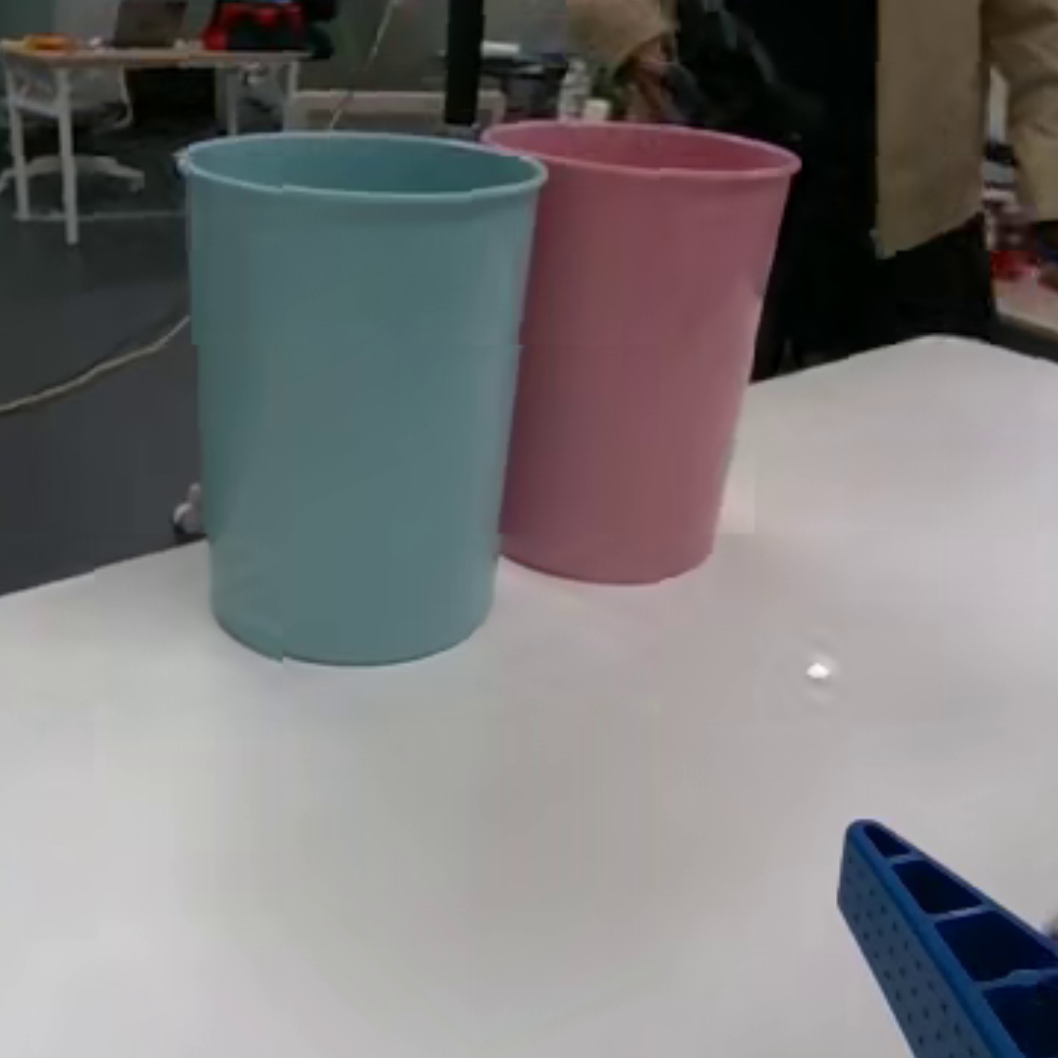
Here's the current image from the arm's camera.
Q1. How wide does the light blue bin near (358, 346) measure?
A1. 0.142 metres

